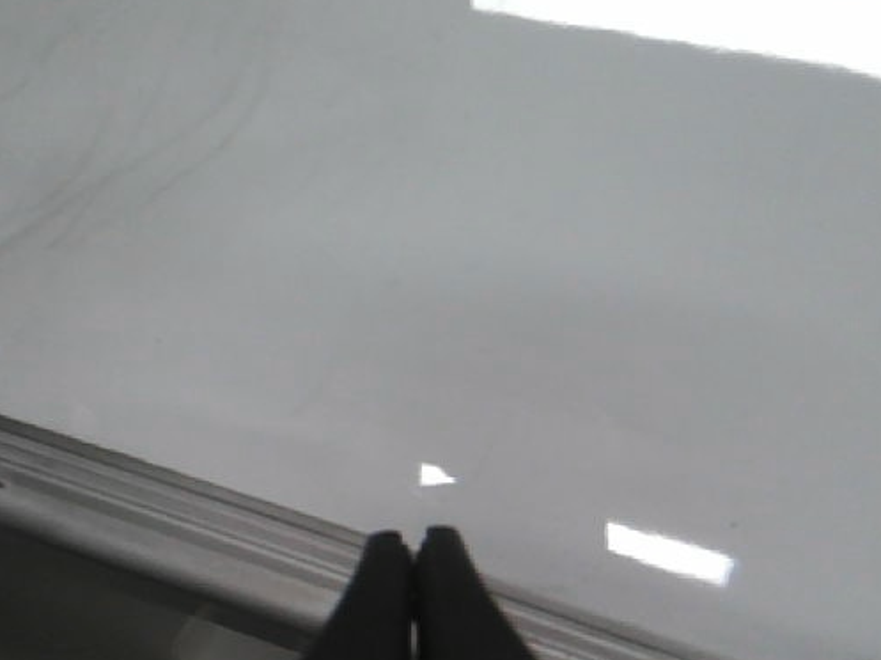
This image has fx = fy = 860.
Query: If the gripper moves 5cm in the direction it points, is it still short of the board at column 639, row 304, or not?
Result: yep
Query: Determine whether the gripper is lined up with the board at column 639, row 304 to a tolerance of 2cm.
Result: nope
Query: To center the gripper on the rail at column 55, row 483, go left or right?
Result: Left, I think.
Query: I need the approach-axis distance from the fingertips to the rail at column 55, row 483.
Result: Estimated 2.0in.
